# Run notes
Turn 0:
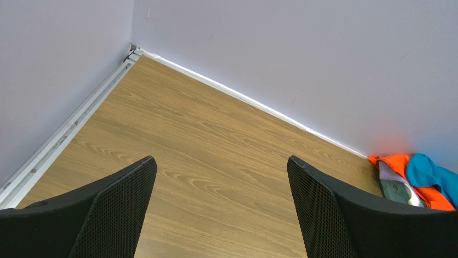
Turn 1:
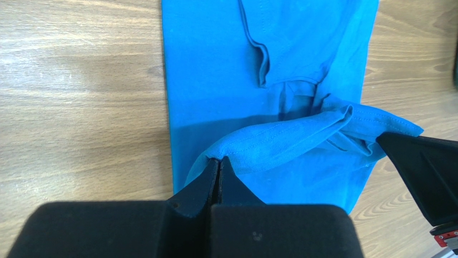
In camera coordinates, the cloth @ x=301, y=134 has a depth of 6.9 inches.
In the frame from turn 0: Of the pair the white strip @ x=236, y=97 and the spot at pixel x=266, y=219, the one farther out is the white strip @ x=236, y=97.
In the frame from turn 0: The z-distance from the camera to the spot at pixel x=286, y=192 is 23.4 inches.
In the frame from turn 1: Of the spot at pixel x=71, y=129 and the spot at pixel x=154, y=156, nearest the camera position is the spot at pixel x=71, y=129.
